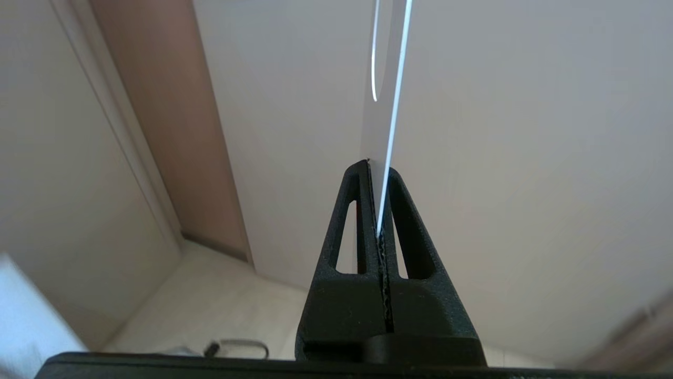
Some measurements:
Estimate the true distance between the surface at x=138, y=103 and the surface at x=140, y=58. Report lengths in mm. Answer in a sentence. The distance of the surface at x=138, y=103 from the surface at x=140, y=58 is about 143 mm.
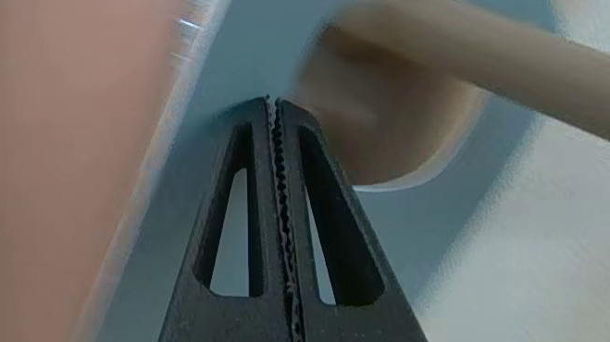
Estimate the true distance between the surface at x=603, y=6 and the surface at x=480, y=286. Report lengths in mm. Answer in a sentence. The distance of the surface at x=603, y=6 from the surface at x=480, y=286 is about 86 mm.
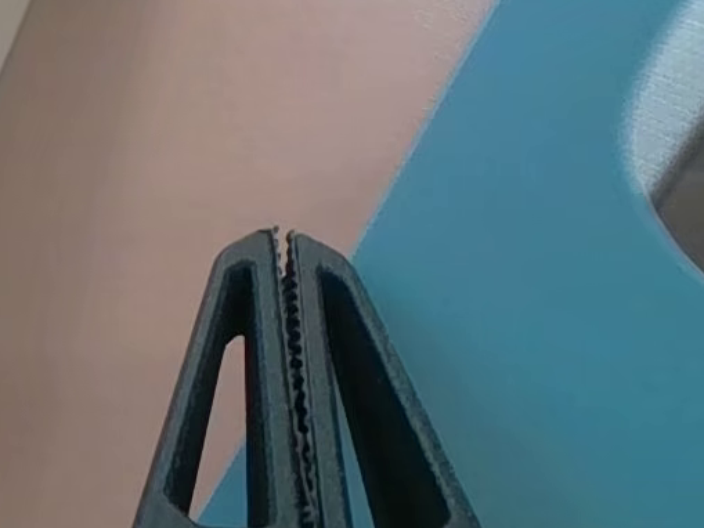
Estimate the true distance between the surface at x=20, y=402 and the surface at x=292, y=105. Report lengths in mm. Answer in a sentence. The distance of the surface at x=20, y=402 from the surface at x=292, y=105 is about 190 mm.
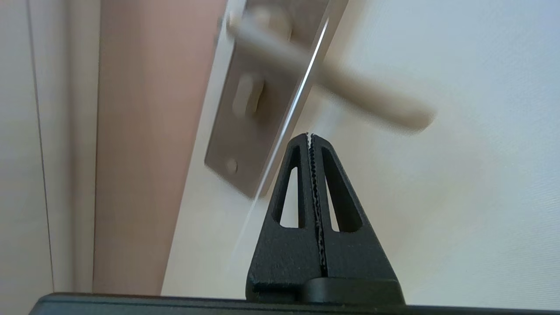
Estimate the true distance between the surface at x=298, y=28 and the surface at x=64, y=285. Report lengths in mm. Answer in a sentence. The distance of the surface at x=298, y=28 from the surface at x=64, y=285 is about 855 mm.
